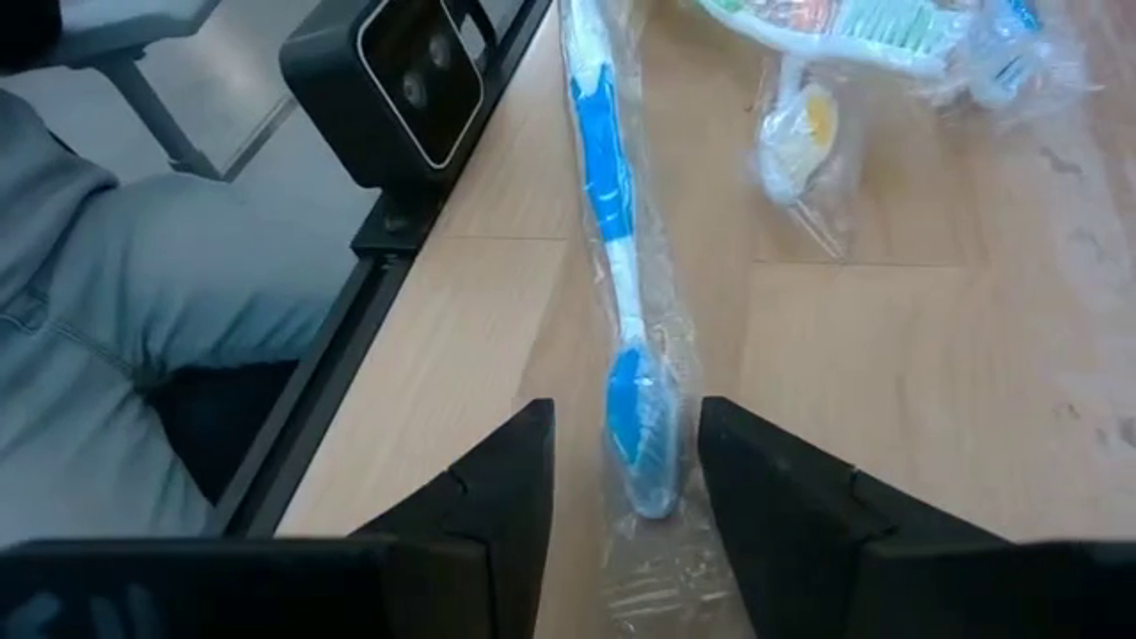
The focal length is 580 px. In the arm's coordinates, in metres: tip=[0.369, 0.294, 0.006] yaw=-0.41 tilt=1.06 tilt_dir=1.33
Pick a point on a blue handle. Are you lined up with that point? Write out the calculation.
Blue handle: at (613, 197)
Going straight down, the gripper lands at: (630, 428)
Offset right in the image: about 0.000 m
Offset up in the image: about 0.064 m
Image right, in the arm's axes = (cos(yaw), sin(yaw)) = (cos(-0.41), sin(-0.41)) = (0.917, -0.399)
Image up, in the arm's axes = (-sin(yaw), cos(yaw)) = (0.399, 0.917)
Move = offset right * image right + offset up * image up = 0.000 * (0.917, -0.399) + 0.064 * (0.399, 0.917) = (0.026, 0.059) m
Goal = tip + move = (0.369, 0.294) + (0.026, 0.059) = (0.395, 0.353) m
Distance to move = sqrt(0.026^2 + 0.059^2) = 0.064 m
Lined up (within 0.02 m)? 0.064 >= 0.02, so no
